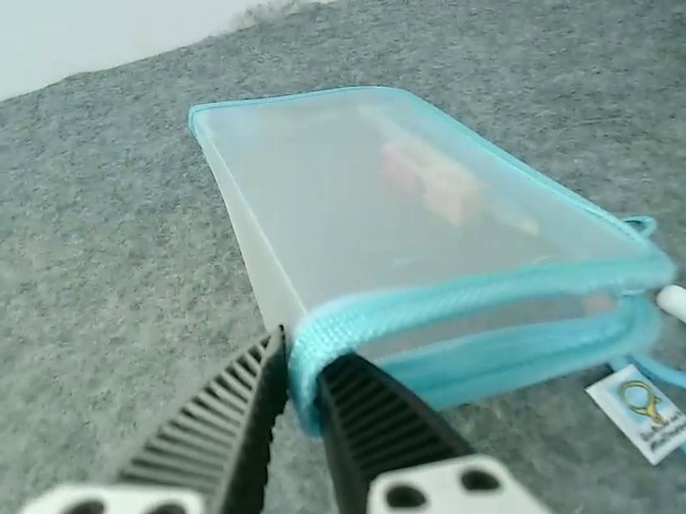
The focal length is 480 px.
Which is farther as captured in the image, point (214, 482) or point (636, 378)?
point (636, 378)

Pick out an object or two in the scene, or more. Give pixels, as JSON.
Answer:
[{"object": "pouch", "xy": [429, 205]}]

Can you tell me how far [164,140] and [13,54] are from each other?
0.158 meters

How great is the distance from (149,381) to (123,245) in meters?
0.088

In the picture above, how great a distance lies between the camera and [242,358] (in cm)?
11.0

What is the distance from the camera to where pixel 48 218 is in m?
0.287

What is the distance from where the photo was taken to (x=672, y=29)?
31.2cm

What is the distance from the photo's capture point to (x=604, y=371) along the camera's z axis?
186 millimetres

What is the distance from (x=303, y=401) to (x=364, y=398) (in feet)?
0.067

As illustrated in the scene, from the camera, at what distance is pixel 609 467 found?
0.545 ft

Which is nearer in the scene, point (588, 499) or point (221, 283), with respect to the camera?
point (588, 499)

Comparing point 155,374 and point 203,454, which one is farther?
point 155,374

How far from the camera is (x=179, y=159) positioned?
306 mm

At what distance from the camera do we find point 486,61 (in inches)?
12.71

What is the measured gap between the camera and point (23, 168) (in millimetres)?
321

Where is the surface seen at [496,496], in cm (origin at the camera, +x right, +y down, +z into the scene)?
(2.2, 3.5, 7.1)

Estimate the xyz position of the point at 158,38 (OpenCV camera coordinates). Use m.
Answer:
(-0.147, -0.176, 0.386)

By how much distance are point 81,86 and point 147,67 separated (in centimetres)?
5.1
